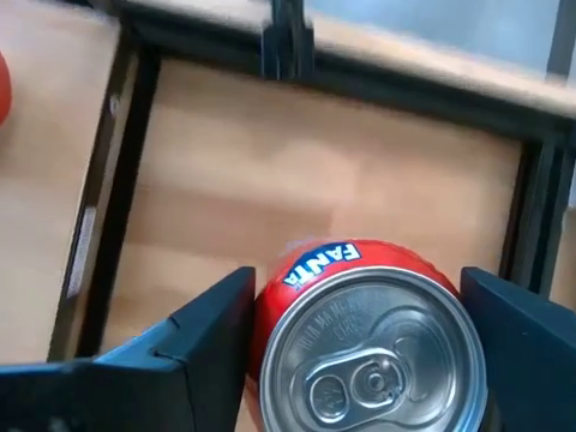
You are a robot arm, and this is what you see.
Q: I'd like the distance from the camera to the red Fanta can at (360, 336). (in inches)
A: The camera is 3.5 inches from the red Fanta can at (360, 336).
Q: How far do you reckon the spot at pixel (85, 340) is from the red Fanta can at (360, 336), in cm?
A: 15.6 centimeters or so.
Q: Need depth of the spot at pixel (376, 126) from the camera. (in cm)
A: Estimated at 21.6 centimeters.
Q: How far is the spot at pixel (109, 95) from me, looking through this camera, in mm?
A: I'd say 175 millimeters.
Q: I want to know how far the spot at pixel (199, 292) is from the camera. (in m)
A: About 0.215 meters.
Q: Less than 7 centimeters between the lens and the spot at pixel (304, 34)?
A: no
